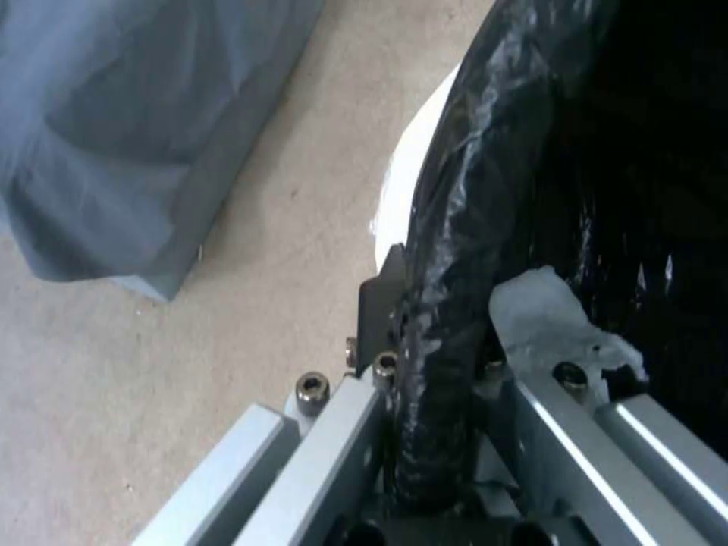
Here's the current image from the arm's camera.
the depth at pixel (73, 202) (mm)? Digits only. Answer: 402
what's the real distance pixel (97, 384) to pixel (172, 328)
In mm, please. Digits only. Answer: 140
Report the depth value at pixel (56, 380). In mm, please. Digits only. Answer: 618
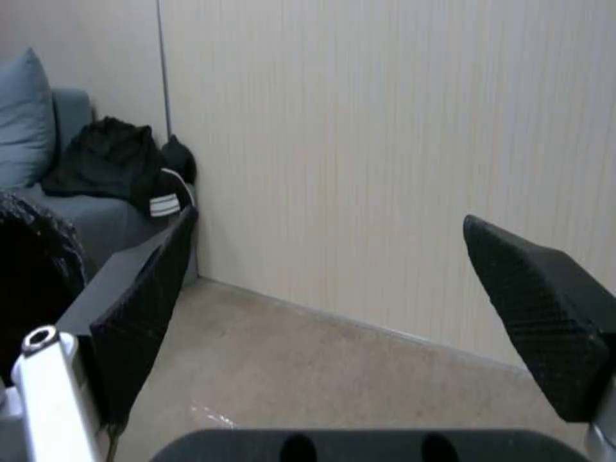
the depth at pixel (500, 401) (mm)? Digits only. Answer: 657
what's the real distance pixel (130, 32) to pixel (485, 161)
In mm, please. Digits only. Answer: 1208
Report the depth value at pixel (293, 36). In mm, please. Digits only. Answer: 859
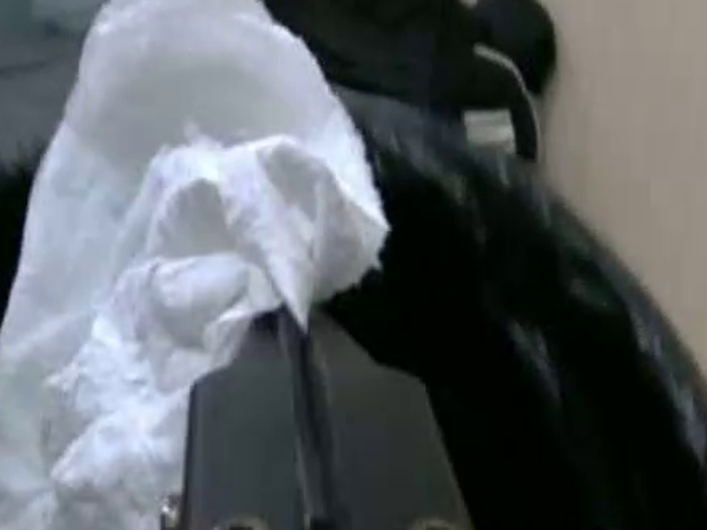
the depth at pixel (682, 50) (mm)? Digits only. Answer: 1085
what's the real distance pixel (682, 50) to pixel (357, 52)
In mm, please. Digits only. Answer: 414
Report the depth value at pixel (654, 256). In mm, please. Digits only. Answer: 1134
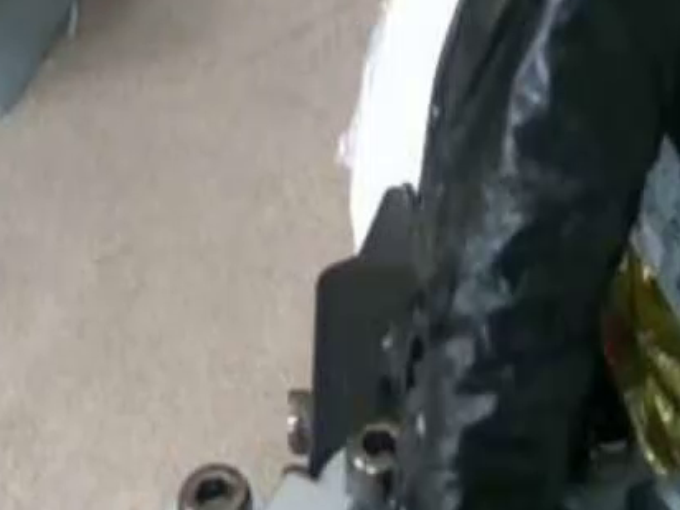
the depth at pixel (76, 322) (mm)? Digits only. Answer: 522
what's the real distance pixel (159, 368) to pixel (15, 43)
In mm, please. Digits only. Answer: 227
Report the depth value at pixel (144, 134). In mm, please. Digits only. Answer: 565
